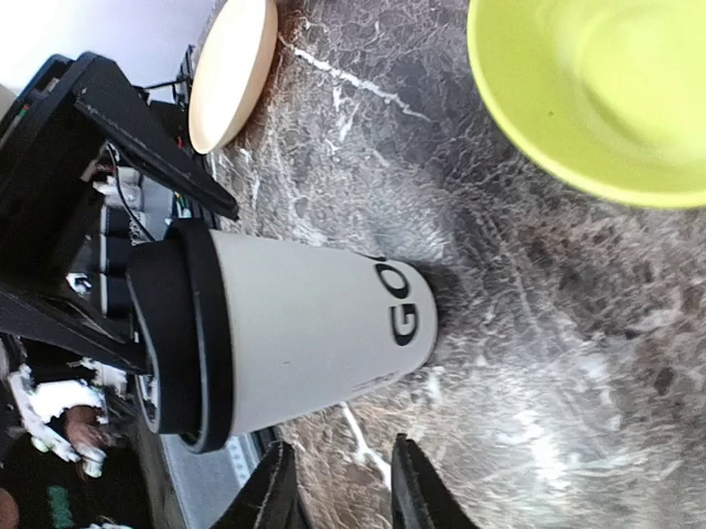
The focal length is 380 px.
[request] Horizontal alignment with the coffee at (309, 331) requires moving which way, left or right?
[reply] left
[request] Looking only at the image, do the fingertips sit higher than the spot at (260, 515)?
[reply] yes
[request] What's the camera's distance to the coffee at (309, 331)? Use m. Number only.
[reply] 0.122
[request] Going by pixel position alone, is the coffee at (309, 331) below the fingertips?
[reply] no
